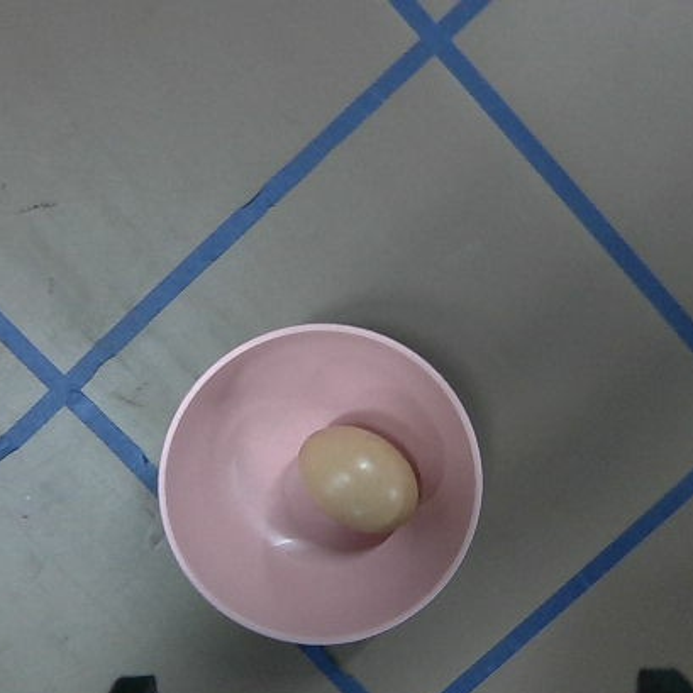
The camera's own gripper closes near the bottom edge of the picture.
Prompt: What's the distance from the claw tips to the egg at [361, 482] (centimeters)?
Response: 18.8

